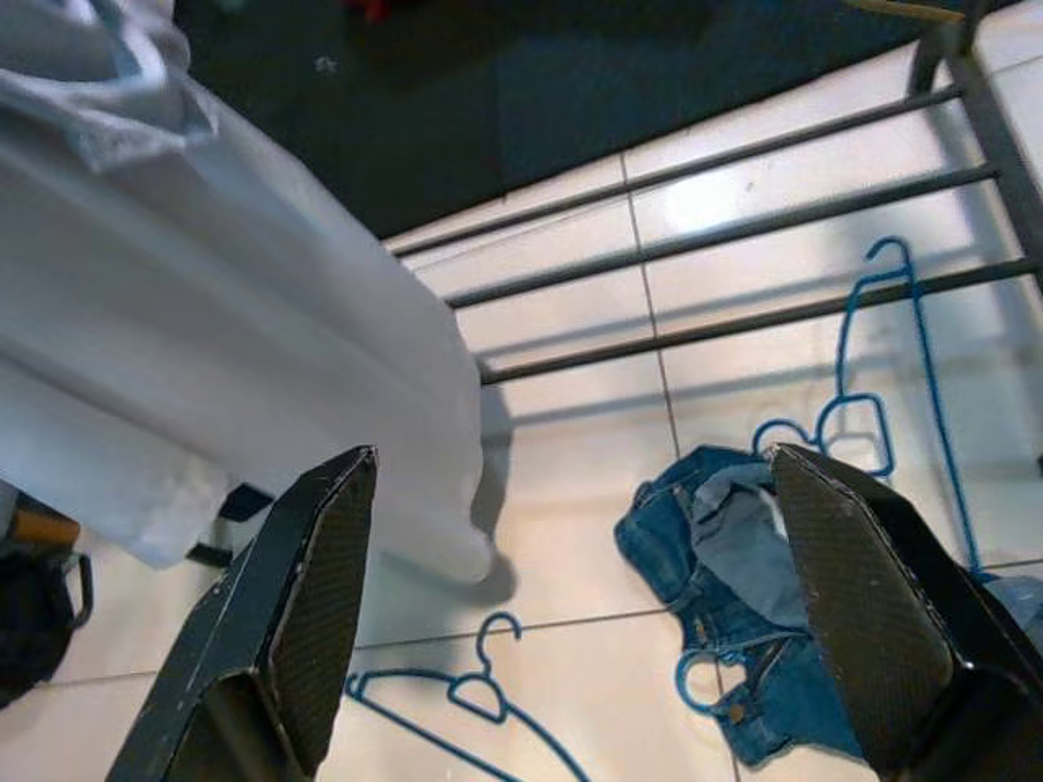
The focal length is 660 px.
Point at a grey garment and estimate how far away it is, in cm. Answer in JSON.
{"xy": [737, 541], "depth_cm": 62.4}
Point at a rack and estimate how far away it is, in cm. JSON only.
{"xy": [947, 44], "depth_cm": 71.8}
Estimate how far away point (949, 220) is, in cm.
68.0
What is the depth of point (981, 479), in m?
0.603
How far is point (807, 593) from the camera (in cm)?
10.2
